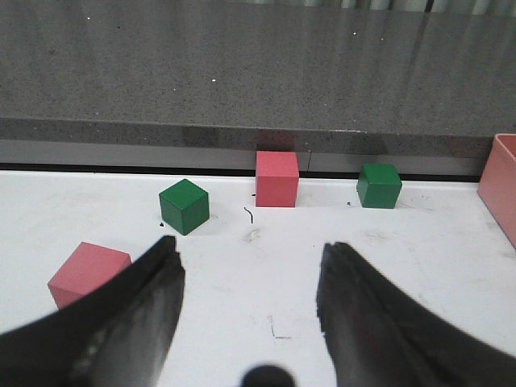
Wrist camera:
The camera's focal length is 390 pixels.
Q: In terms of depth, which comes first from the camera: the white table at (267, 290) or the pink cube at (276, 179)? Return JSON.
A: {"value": "white table"}
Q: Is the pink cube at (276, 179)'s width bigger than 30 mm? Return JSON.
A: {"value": true}
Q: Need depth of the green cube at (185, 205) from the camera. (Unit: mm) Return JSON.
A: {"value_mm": 514}
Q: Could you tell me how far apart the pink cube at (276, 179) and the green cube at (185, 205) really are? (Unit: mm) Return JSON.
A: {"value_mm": 132}
